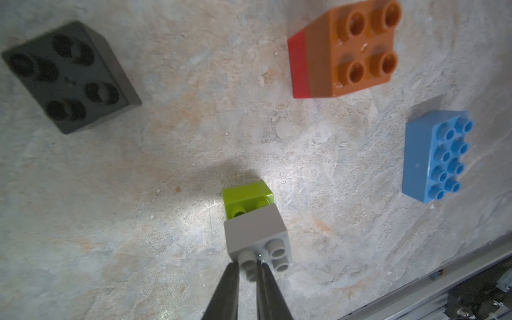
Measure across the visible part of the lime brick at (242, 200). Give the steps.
Physical span ≈ 3.1 cm
Edge pixels: (223, 204), (273, 195)
Apparent span = √((273 − 223)² + (204 − 195)²) = 51 px
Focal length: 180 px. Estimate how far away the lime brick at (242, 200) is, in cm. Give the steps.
Distance = focal length × physical span ÷ apparent span = 180 × 3.1 ÷ 51 = 10.9 cm
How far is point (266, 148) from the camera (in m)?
0.117
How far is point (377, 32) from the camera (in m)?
0.073
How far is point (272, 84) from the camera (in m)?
0.105
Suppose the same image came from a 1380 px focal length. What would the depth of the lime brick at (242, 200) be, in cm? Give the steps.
Distance = focal length × physical span ÷ apparent span = 1380 × 3.1 ÷ 51 = 83.9 cm
